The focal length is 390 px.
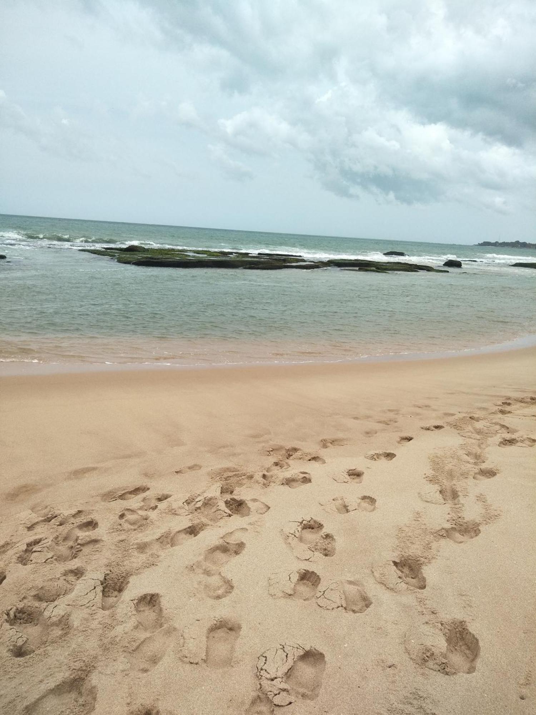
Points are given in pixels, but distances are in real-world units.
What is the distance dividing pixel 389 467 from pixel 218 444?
1.70 metres

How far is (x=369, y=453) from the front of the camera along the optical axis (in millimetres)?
3859

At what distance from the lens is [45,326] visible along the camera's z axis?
364 inches

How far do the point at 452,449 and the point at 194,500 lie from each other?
2.57m

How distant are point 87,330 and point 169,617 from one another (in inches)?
326

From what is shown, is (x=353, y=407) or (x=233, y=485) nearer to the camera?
(x=233, y=485)

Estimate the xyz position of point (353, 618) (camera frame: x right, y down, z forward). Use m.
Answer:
(0.45, 1.37, 2.06)

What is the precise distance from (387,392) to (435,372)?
1.83 m

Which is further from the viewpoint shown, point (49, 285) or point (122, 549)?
point (49, 285)

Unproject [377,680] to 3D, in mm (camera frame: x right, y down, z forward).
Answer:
(495, 1456, 1767)

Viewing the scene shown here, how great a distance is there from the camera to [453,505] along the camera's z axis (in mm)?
2959

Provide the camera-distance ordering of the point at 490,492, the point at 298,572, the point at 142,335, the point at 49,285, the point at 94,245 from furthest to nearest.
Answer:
the point at 94,245 → the point at 49,285 → the point at 142,335 → the point at 490,492 → the point at 298,572

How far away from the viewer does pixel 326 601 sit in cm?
215

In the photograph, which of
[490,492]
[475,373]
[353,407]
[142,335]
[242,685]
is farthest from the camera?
[142,335]

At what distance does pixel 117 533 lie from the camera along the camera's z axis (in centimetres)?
268

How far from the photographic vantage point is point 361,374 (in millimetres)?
6941

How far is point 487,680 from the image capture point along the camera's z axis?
1.76 m

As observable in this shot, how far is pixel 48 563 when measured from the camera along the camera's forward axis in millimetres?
2400

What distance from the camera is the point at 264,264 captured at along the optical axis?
1119 inches

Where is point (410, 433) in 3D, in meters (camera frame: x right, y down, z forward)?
(1.59, 0.85, 4.39)

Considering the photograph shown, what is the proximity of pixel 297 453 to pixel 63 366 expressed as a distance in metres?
4.61

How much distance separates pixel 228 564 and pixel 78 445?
227cm

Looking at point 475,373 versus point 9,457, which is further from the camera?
point 475,373
